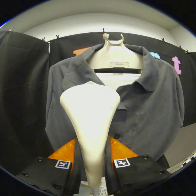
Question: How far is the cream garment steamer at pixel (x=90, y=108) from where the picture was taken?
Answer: 12.2 cm

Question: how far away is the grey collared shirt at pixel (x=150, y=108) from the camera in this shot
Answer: 20.3 cm

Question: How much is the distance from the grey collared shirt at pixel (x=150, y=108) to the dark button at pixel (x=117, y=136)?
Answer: 12.0 cm

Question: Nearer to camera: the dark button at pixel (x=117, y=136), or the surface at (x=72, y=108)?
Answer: The surface at (x=72, y=108)

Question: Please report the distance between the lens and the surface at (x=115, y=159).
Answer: 6.5 cm

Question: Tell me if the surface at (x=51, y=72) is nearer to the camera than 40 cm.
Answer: Yes

